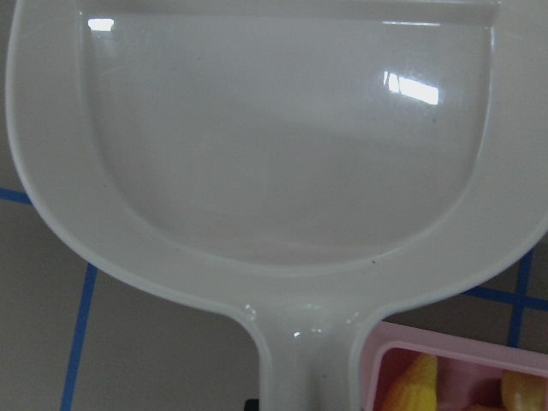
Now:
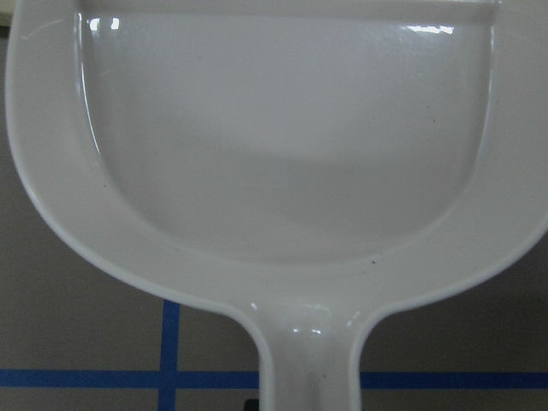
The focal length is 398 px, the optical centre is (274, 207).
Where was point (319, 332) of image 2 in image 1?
moved
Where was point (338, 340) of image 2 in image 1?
moved
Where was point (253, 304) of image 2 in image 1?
moved
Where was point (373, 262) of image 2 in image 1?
moved
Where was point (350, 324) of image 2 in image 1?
moved
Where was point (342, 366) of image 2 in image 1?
moved
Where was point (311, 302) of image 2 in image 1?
moved
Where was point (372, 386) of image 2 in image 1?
hidden
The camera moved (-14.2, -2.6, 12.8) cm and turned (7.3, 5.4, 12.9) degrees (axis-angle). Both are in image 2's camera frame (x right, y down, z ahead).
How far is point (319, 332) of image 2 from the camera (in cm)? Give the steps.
Same point in image 1: it moved, so can't triangulate
Depth by eye ≈ 14.0 cm
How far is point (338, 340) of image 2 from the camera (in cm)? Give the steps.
Same point in image 1: it moved, so can't triangulate
Depth by eye ≈ 13.8 cm
